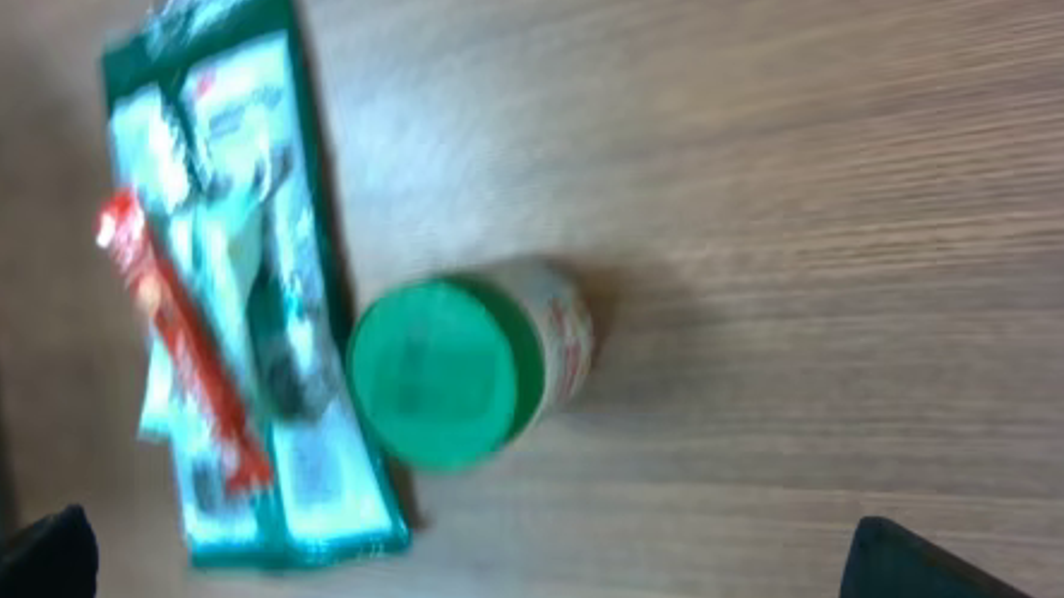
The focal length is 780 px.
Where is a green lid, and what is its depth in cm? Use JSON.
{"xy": [445, 363], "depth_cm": 25.9}
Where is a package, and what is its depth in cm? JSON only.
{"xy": [212, 92], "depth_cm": 37.9}
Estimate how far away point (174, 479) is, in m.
0.442
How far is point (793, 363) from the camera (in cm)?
28.8
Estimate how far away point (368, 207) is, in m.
0.364
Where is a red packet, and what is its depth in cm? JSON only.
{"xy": [126, 236], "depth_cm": 36.2}
